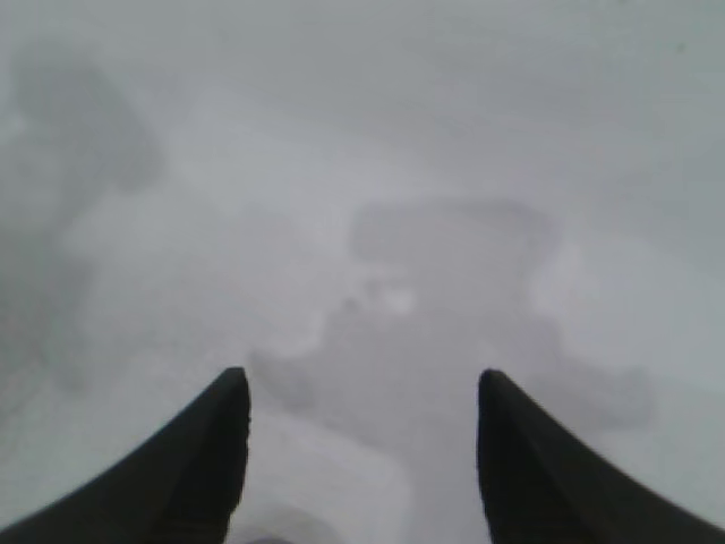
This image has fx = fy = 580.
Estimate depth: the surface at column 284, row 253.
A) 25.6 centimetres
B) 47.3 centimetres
A)

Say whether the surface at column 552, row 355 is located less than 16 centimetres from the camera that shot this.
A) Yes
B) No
B)

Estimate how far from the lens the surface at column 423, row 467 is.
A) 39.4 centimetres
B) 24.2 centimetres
B)

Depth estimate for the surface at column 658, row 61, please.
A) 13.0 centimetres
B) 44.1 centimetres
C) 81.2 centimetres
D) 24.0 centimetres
D)

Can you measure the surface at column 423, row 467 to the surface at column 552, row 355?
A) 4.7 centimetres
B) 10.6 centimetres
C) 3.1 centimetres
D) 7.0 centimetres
D)

